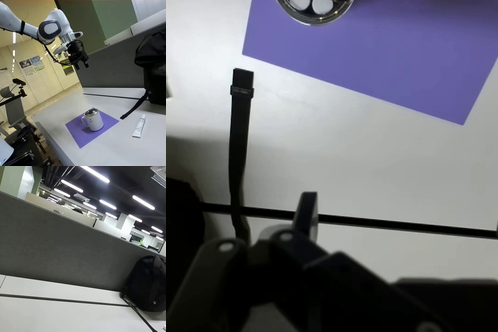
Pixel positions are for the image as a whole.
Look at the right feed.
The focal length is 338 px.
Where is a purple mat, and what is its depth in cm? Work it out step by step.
Location: (391, 59)
Endpoints: (266, 62), (495, 62)
Size in the image = 495 - 266 = 229 px
Real size ~ 31.0 cm
Distance = focal length * real size / size in the image = 338 * 31.0 / 229 = 45.8 cm
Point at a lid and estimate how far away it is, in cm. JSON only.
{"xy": [318, 14], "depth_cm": 34.5}
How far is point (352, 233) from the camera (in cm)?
58.3
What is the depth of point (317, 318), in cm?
9.9
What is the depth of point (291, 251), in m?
0.108
